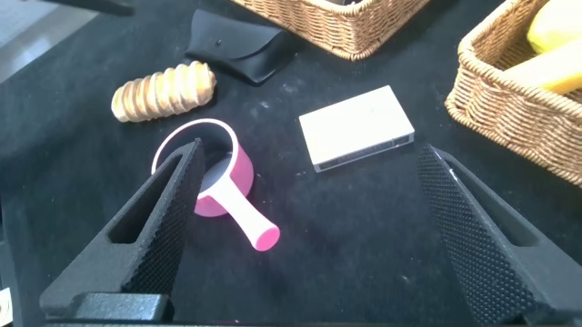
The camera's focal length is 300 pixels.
Question: Let me check the distance from the point at (166, 28) to the point at (127, 69). Use millimeters.
Answer: 100

Question: Would you say the point at (183, 22) is behind the point at (205, 134), depth-wise, from the camera's view?
Answer: yes

Question: Estimate how far from the lens the point at (219, 269) is. Use millimeters.
Answer: 270

